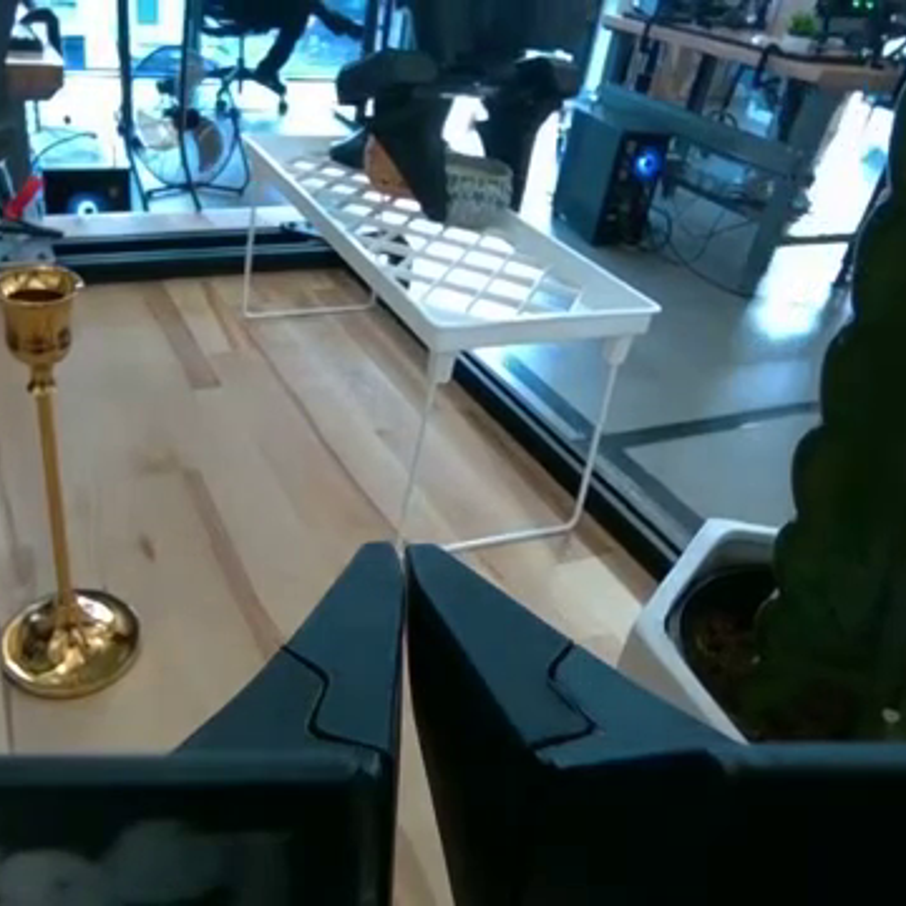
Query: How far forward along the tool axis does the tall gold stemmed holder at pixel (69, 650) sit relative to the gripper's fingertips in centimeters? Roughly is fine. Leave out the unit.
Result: 23
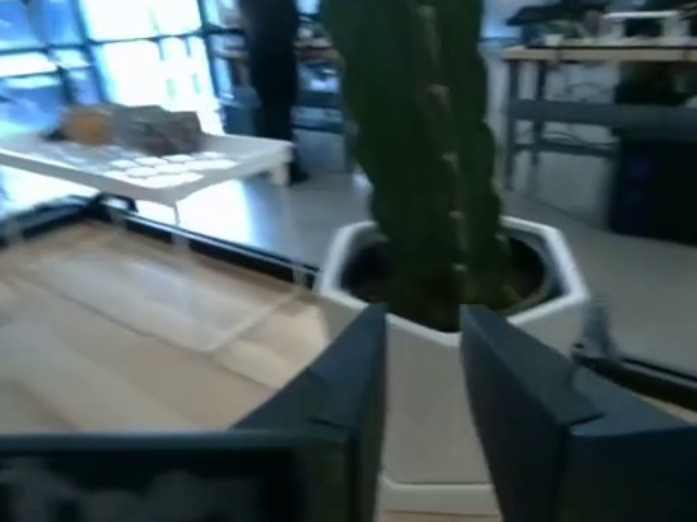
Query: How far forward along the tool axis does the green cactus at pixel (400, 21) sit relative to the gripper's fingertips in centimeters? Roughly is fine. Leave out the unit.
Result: 12
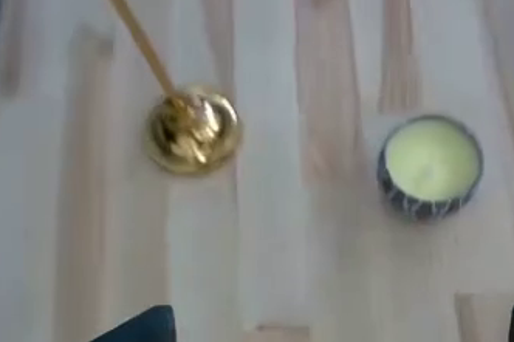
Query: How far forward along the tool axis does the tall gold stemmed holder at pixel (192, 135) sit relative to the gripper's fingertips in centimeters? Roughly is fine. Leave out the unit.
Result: 25
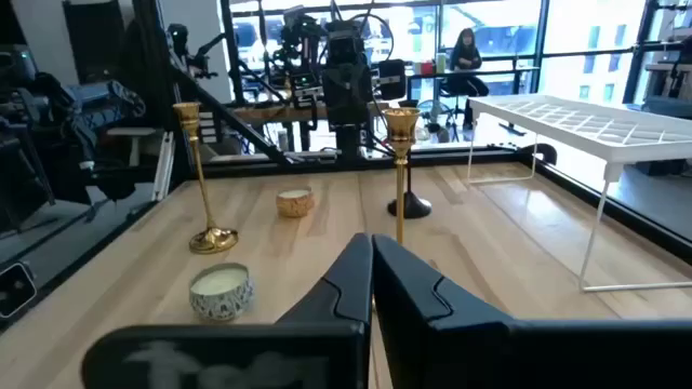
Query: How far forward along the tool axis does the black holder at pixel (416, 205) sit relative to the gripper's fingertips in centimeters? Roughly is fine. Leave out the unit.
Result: 40
